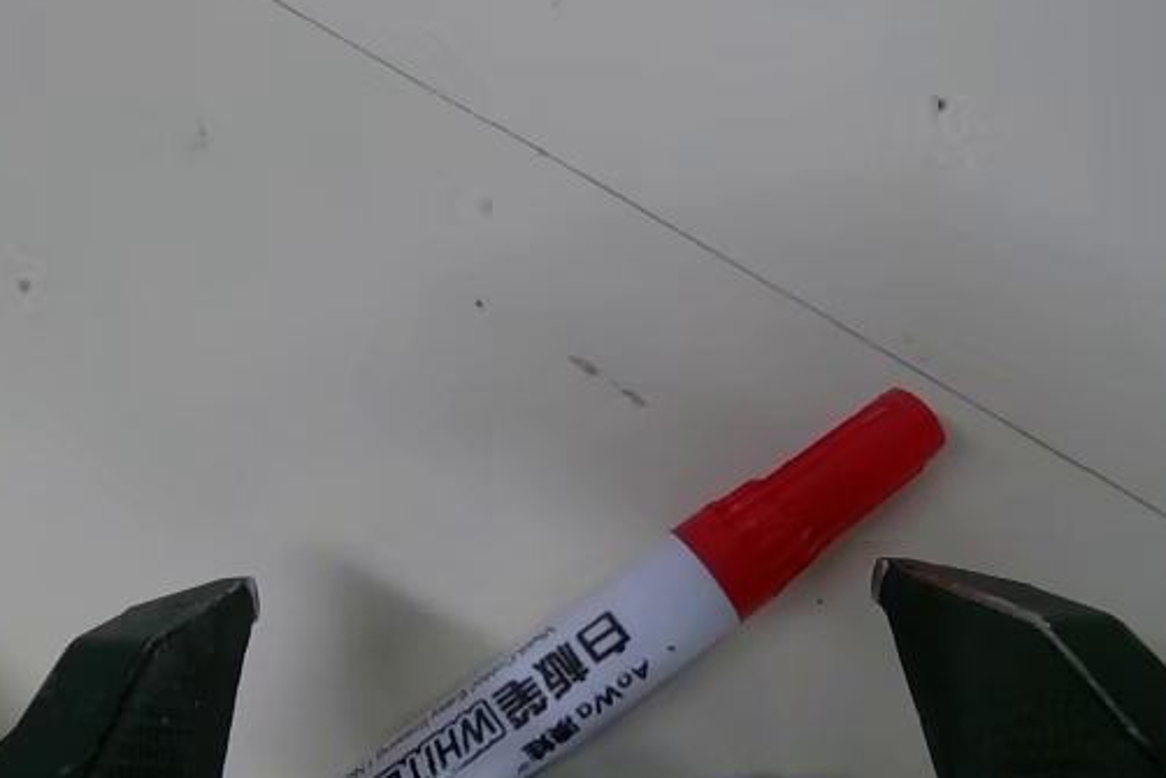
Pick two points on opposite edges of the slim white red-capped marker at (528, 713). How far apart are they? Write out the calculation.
True size ≈ 1.3 cm
Opposite edges: (491, 664), (559, 755)
Apparent size = √((559 − 491)² + (755 − 664)²) = 114 px
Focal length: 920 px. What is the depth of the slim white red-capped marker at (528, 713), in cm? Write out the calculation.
Depth = focal length × true size / apparent size = 920 × 1.3 / 114 = 10.5 cm
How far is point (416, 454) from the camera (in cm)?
12.8
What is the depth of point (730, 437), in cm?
12.2
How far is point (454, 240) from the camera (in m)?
0.136
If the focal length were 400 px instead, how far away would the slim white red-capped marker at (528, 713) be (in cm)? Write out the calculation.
Depth = focal length × true size / apparent size = 400 × 1.3 / 114 = 4.6 cm
